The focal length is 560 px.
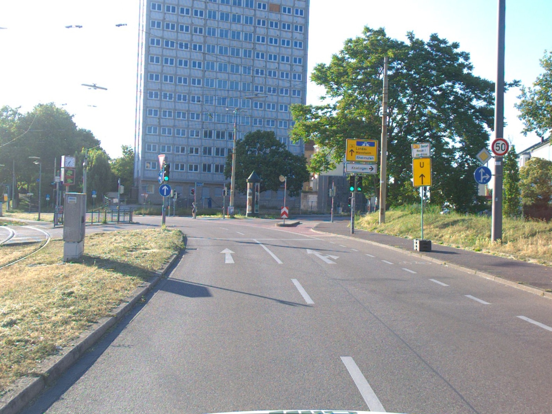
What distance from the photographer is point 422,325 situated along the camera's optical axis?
7222 mm

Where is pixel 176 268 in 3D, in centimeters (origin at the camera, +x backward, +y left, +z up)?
(-1354, 242, -141)

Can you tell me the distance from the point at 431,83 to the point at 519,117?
26.0m

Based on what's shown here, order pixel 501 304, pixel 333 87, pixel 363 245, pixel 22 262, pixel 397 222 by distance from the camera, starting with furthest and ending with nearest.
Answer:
pixel 333 87
pixel 397 222
pixel 363 245
pixel 22 262
pixel 501 304

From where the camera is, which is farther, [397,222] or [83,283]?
[397,222]

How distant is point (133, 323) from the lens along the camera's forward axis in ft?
23.7

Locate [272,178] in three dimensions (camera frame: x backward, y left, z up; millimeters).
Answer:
(-75808, 441, 3638)

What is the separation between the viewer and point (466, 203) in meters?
48.7

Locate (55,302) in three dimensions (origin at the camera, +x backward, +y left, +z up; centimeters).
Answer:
(-780, 307, -126)

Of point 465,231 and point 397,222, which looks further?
point 397,222

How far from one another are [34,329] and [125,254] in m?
8.59

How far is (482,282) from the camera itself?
37.9 feet

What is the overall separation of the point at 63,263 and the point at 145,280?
3.59m

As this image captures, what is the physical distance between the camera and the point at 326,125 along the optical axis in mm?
52883

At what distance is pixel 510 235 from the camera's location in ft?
62.5

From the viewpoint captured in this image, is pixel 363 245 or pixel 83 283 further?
pixel 363 245

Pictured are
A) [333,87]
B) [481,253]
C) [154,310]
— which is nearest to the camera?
[154,310]

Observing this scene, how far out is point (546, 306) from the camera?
885 centimetres

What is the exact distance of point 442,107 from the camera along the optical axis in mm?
50318

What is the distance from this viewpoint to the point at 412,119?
161 feet

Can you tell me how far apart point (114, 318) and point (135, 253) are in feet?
26.9

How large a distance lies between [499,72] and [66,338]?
17.1 meters

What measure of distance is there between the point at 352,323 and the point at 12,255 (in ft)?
38.8
